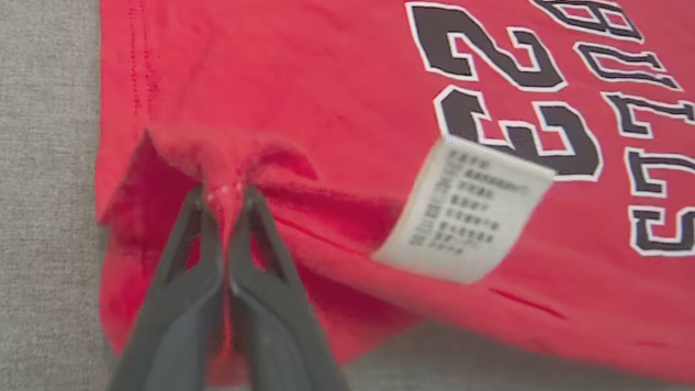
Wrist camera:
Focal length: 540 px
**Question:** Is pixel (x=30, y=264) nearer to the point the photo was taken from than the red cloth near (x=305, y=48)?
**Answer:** yes

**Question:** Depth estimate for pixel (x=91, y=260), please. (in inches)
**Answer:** I'd say 6.4 in.

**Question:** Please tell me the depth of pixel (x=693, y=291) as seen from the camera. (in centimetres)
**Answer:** Pixel (x=693, y=291) sits about 25.0 cm away.

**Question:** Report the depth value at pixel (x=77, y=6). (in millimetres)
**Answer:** Depth: 202 mm.

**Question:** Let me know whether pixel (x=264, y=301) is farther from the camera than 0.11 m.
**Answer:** no

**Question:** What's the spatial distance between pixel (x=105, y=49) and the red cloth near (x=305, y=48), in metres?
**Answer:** About 0.084 m apart.

